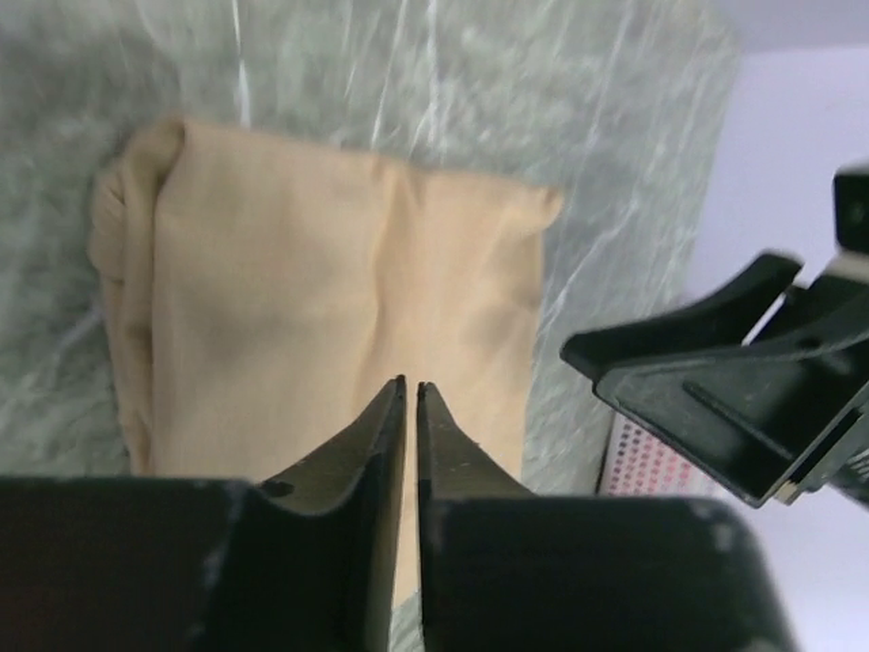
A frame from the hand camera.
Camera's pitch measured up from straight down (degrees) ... 54
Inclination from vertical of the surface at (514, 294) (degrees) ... 86
